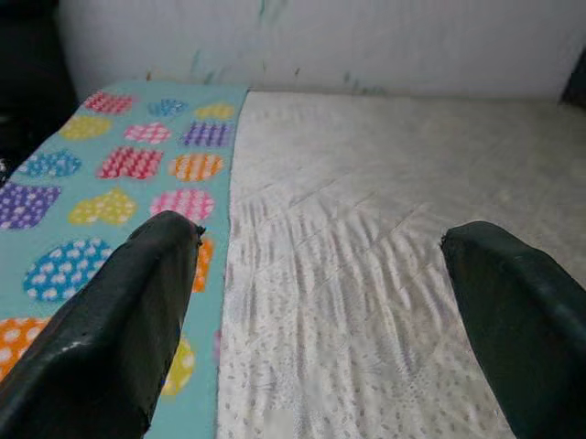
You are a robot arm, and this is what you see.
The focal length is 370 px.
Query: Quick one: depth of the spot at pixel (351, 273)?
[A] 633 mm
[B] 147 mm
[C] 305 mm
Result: A
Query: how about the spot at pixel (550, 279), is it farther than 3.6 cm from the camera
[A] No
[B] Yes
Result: B
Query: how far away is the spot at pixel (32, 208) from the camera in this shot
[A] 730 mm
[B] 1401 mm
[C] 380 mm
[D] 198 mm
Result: A
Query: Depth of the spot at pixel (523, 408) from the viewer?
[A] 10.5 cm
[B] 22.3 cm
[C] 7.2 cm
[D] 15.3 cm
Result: C
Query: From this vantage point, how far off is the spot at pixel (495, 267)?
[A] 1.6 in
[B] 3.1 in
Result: B
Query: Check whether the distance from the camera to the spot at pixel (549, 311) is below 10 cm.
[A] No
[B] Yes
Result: B
